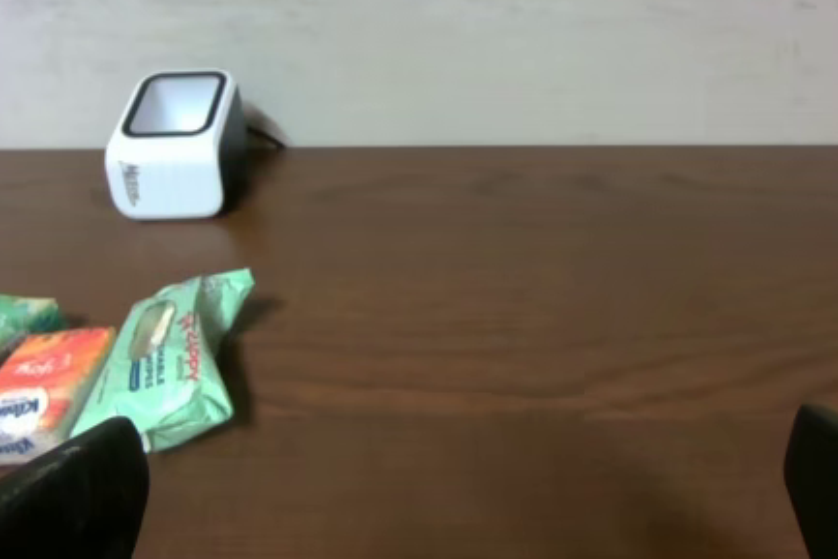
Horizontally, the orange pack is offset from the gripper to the left.
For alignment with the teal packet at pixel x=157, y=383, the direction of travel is left.
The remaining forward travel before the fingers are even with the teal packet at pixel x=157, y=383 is 16.5 cm.
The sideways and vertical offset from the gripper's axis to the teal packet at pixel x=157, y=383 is 14.0 cm left and 11.0 cm down.
